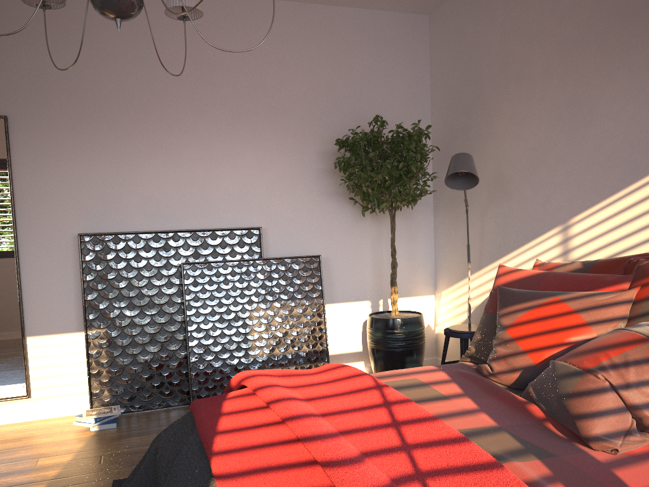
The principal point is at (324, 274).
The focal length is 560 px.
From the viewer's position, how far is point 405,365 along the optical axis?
4.07m

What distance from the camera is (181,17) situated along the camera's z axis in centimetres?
238

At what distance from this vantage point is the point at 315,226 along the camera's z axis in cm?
437

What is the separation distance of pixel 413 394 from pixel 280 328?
2038 mm

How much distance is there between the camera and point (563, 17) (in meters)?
3.21

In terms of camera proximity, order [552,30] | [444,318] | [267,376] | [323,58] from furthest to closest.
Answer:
[444,318]
[323,58]
[552,30]
[267,376]

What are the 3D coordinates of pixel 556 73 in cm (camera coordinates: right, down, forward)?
(136, -117, 329)

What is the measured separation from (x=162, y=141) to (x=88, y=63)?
68cm

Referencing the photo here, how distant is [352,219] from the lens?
176 inches

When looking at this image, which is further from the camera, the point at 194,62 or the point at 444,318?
the point at 444,318

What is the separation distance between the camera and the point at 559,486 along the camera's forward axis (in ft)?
4.71

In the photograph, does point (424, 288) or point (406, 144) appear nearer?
point (406, 144)

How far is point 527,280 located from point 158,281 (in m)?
2.44

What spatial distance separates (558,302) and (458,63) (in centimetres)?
245

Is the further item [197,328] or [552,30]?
[197,328]

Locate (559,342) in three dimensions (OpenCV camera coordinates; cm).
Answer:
(97, 28, 231)

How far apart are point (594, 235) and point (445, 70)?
6.48 feet

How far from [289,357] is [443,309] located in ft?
4.58

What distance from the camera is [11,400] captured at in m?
3.74

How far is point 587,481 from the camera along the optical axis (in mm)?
1461

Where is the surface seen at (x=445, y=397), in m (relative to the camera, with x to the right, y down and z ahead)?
(0.46, 0.47, 2.14)

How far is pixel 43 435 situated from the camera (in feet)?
11.4

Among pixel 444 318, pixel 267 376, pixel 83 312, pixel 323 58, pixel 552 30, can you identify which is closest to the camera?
pixel 267 376
